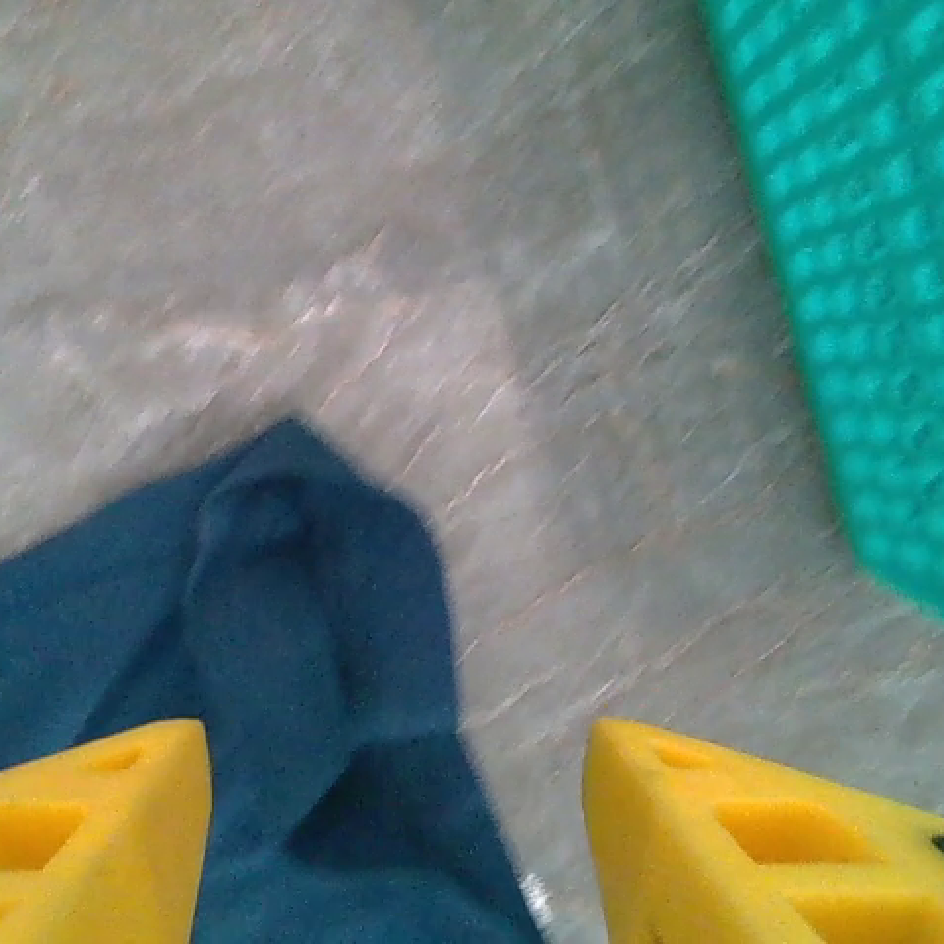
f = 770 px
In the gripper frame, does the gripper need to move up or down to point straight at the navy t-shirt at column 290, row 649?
Down
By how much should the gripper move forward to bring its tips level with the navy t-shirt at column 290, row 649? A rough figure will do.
About 7 cm
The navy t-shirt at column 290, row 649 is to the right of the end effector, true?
No
